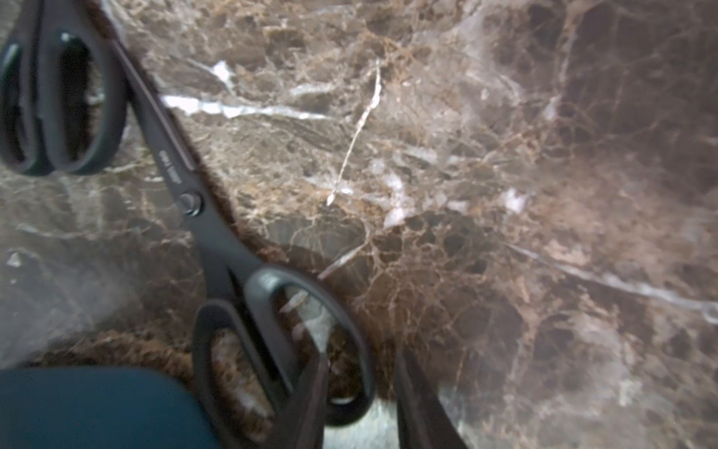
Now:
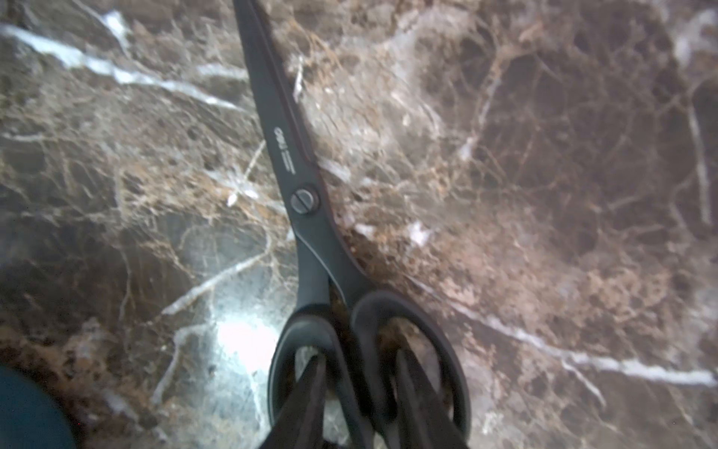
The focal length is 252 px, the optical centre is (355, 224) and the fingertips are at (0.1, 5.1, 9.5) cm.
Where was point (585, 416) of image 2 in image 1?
out of view
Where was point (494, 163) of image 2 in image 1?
[583, 116]
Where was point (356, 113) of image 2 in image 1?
[435, 98]
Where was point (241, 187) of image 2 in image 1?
[337, 186]
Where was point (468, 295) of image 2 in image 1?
[577, 255]
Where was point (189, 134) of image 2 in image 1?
[288, 148]
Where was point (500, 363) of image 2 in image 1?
[627, 324]
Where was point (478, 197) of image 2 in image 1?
[571, 153]
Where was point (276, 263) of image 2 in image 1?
[376, 252]
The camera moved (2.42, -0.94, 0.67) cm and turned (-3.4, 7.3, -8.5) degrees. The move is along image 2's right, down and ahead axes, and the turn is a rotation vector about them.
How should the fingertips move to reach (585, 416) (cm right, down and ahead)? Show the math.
Match in image 1: out of view, so can't triangulate
Depth by eye: about 10.1 cm
Right of the camera: about 9.2 cm
Down from the camera: about 7.2 cm
From the fingertips = (right, down, depth) - fingertips = (9.2, 7.2, 10.1) - (0.1, 5.1, 9.5) = (9.1, 2.1, 0.6) cm
Between the fingers? no
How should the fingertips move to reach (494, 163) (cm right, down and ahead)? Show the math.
Match in image 1: (583, 116)
Lens distortion: small
Without the rotation = (583, 116) rotated by (3.4, -7.3, 8.5) degrees = (547, 140)
Disparity in x = 547 - 494 = 53 px
Pixels from centre = 547 - 355 = 192 px
Depth = (focal length * move right - pixels from centre * move ahead) / disparity = (252 * 2.42 - 192 * 0.67) / 53 = (609.84 - 128.64) / 53 = 481.2 / 53 = 9.1 cm
Right of the camera = (x - centre x) * depth / focal length = (494 - 355) * 9.1 / 252 = 5.0 cm
Down from the camera = (y - centre y) * depth / focal length = (163 - 224) * 9.1 / 252 = -2.2 cm
From the fingertips = (right, down, depth) - fingertips = (5.0, -2.2, 9.1) - (0.1, 5.1, 9.5) = (4.9, -7.3, -0.4) cm
Between the fingers? no
